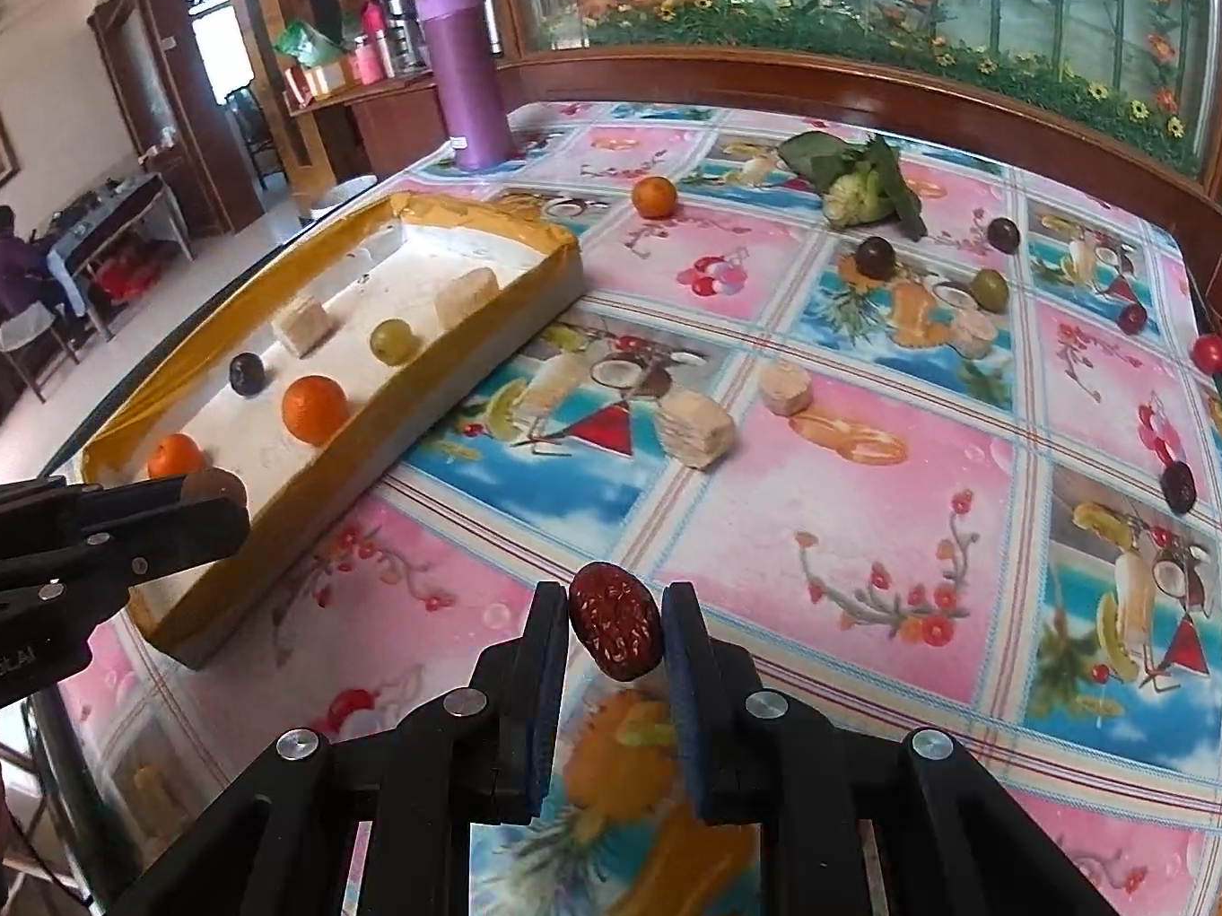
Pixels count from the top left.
* **length estimate for the wrinkled red date:** 3 cm.
* **gripper opening for the wrinkled red date:** 2 cm.
* **est. distance the purple flask @ (449, 0) to the wrinkled red date @ (614, 615):** 54 cm.
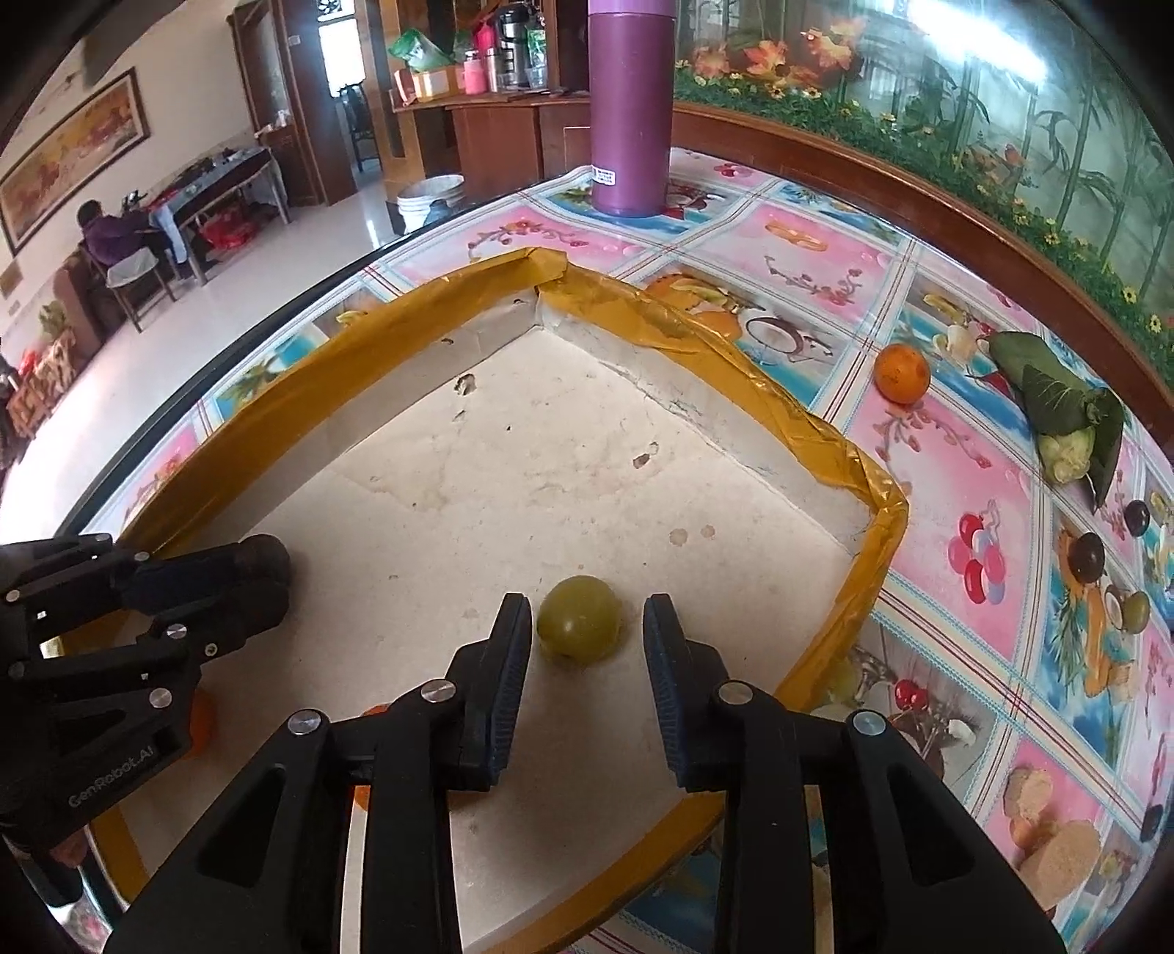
* **gripper opening for the green fruit @ (580, 610):** 2 cm.
